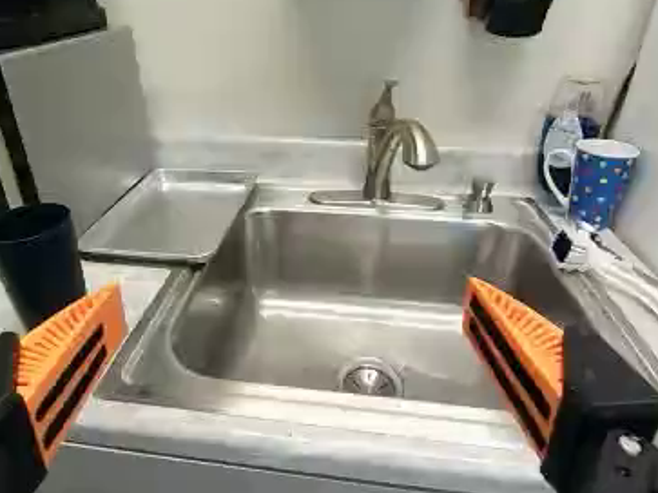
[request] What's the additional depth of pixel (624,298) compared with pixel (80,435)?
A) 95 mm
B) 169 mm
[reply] B)
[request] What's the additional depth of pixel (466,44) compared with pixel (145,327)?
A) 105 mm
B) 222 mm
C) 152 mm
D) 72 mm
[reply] B)
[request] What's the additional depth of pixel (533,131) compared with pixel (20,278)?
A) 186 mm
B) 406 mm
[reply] B)
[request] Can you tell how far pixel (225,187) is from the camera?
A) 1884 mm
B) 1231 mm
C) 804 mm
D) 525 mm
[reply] C)
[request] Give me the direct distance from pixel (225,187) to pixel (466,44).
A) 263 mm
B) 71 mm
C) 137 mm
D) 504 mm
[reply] D)
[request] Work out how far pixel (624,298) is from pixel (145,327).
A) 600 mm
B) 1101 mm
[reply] A)
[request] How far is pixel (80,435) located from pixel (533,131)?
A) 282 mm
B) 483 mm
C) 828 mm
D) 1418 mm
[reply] C)
